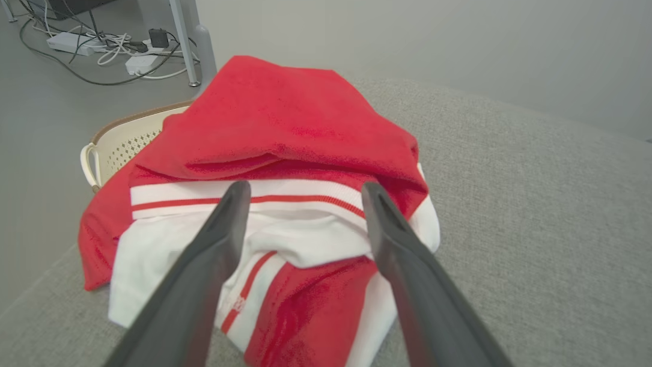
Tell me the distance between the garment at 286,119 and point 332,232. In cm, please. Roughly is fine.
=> 7
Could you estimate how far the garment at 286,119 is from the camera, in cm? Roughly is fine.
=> 16
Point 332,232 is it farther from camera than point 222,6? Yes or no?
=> no
